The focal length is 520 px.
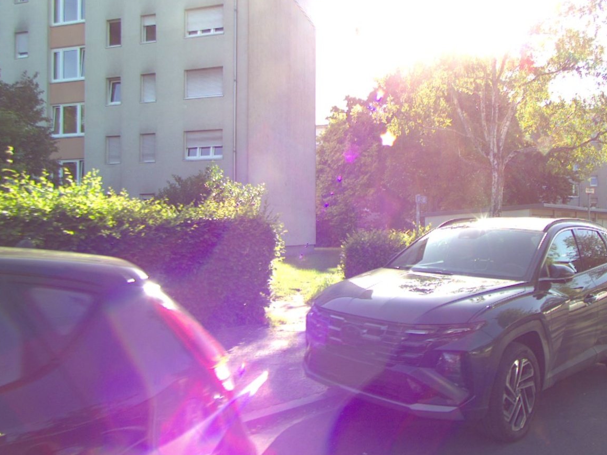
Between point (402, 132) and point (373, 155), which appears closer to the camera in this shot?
point (402, 132)

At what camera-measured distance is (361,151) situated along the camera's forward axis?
43251 millimetres

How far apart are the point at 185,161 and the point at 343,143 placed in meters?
21.0

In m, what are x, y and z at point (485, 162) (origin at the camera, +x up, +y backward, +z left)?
(3.26, -26.97, -9.47)

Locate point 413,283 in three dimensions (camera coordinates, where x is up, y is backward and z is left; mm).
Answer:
(-425, -4099, -873)

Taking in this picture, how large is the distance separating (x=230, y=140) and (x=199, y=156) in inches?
65.1

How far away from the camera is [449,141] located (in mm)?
30549

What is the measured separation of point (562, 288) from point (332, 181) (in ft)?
140

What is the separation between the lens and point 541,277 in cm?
416

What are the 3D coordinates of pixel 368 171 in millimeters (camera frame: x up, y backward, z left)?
(4237, -40718, -5137)

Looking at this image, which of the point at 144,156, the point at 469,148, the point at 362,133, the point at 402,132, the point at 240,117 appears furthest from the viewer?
the point at 362,133

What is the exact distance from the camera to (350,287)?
434cm

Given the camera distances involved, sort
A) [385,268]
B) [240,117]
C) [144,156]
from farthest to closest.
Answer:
[144,156] → [240,117] → [385,268]

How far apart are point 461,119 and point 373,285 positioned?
24.5m

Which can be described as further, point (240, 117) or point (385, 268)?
point (240, 117)

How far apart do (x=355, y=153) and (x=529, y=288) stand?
38.8m

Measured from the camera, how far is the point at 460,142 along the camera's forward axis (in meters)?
28.8

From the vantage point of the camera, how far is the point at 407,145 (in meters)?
32.1

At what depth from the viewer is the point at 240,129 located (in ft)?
73.2

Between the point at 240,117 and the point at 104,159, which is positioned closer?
the point at 240,117

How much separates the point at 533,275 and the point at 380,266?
1373mm

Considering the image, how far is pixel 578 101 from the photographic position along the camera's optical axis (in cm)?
2336

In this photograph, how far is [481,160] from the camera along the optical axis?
26825 mm
